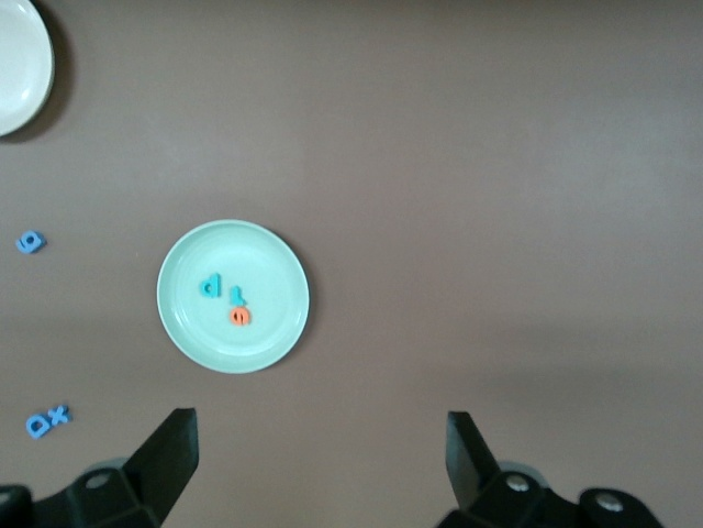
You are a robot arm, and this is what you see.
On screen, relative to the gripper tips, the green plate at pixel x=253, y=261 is higher.
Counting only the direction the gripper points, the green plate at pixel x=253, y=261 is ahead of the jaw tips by 16 in.
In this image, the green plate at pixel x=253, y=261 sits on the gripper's left.
